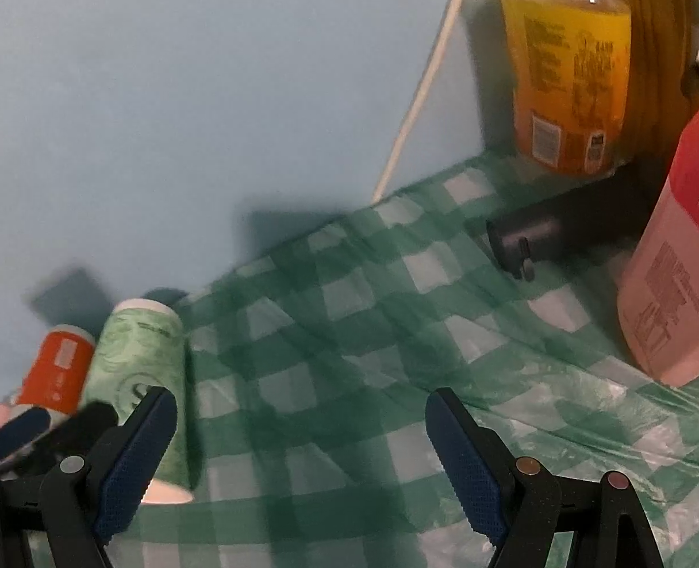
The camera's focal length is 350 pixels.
<question>Does the point at (57, 118) fall at a range of less than 10 inches from the camera?</question>
<answer>Yes.</answer>
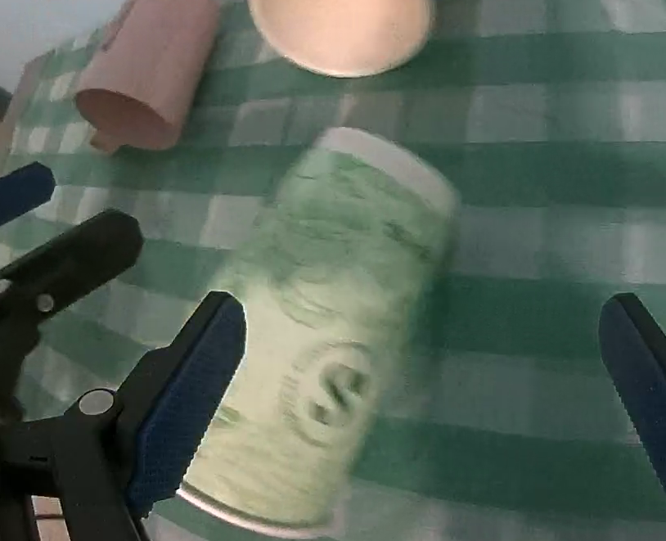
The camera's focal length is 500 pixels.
<question>Does the point at (662, 214) fall at a range of less than 4 inches from the camera?</question>
<answer>No.</answer>
